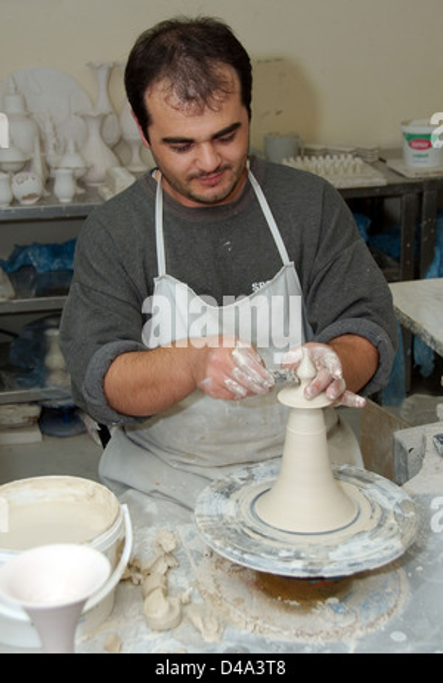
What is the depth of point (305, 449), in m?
1.468
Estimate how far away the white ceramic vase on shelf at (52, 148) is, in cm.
375.0
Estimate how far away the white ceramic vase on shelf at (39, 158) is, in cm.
356.6
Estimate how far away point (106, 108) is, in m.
3.701
